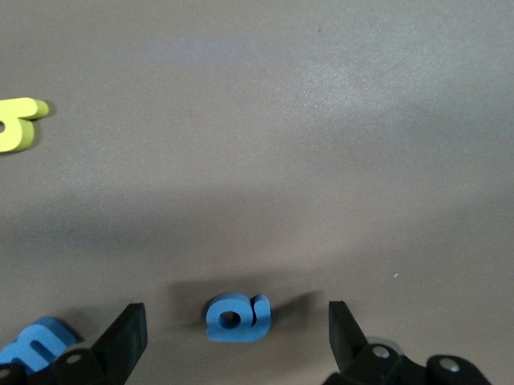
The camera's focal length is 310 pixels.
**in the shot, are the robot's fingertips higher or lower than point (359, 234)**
The robot's fingertips are lower in the shot.

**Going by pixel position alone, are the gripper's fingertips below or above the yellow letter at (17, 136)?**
The gripper's fingertips appear below the yellow letter at (17, 136) in the photo.

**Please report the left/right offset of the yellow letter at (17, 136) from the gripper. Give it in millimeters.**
Looks like 103 millimeters to the left.

